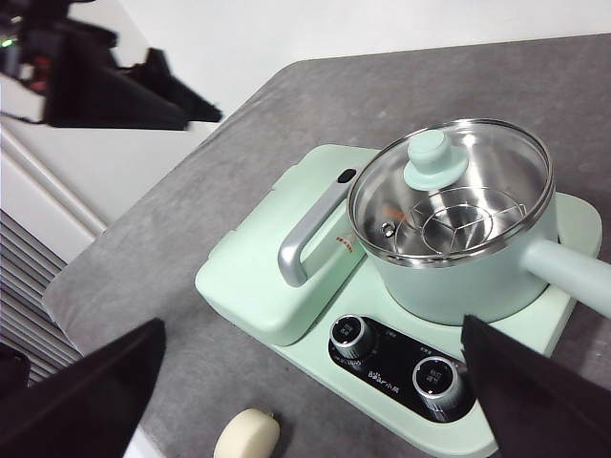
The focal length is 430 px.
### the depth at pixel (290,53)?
107.6 cm.

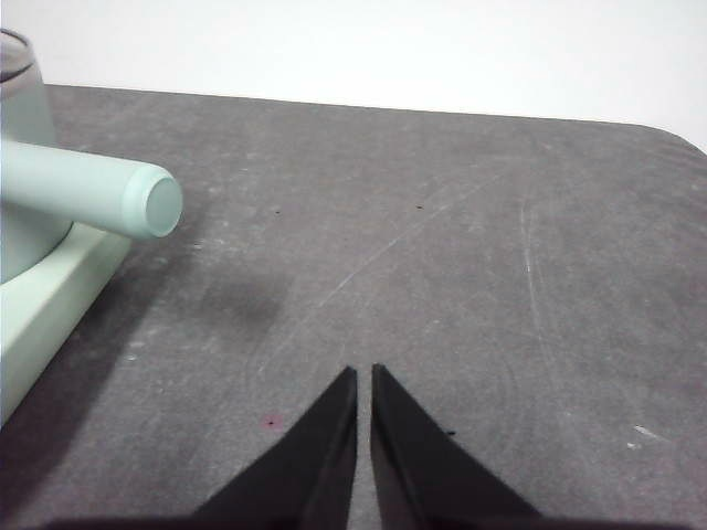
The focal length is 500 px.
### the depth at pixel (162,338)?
29.0 cm.

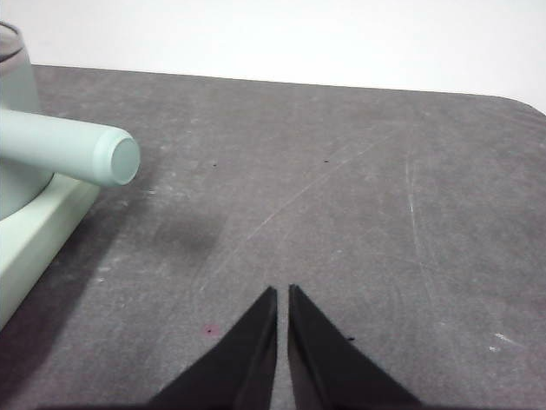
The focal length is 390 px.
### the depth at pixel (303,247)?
32.1 cm.

